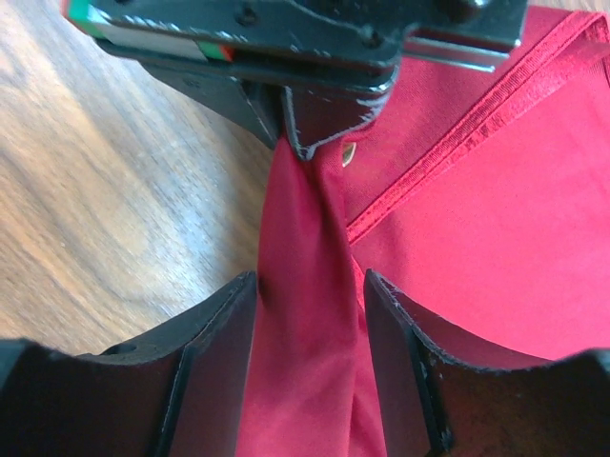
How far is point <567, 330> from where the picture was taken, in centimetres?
about 20.1 centimetres
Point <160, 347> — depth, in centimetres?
about 7.5 centimetres
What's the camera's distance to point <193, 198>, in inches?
about 6.5 inches
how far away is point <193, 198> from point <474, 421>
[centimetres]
about 14.0 centimetres
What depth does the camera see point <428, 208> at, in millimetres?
about 175 millimetres
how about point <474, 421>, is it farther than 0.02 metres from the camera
yes
